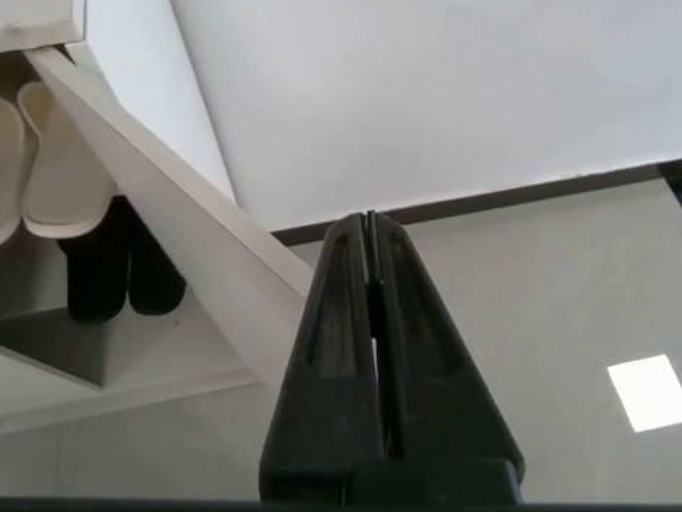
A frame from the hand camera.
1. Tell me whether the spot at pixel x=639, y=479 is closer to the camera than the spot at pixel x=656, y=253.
yep
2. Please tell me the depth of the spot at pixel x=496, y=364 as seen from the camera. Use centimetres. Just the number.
102.1
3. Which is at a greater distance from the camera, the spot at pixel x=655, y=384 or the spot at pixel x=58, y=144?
spot at pixel x=655, y=384
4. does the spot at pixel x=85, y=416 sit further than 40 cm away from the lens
yep
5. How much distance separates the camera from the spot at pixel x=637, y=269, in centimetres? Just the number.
108.8
